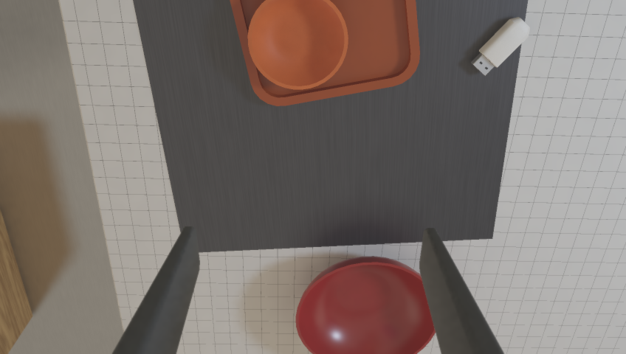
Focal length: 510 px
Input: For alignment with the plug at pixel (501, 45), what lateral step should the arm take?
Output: Right by 160 mm
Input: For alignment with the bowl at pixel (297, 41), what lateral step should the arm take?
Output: Left by 11 mm
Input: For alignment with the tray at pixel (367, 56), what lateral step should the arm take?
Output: Right by 49 mm
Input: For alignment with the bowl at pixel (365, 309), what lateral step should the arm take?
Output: Right by 61 mm
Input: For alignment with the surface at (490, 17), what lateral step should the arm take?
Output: Right by 151 mm
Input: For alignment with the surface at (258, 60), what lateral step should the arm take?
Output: Left by 43 mm
